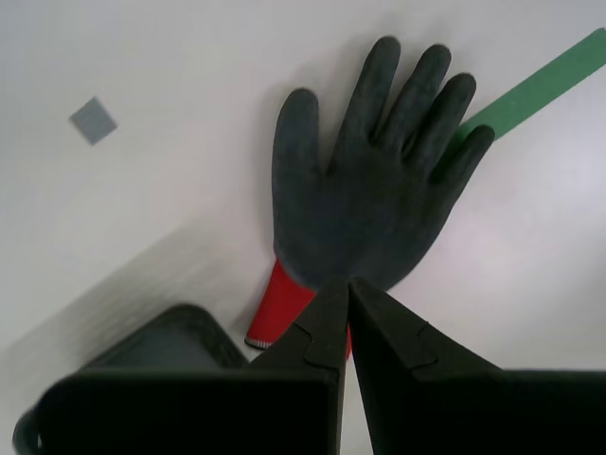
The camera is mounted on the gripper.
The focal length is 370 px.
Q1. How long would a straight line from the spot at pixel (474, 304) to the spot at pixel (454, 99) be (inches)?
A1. 6.5 inches.

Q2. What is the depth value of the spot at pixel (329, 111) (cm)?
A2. 25.4 centimeters.

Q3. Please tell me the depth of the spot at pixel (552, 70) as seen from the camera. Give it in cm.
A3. 26.1 centimeters.

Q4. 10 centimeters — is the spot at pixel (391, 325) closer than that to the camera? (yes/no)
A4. Yes.

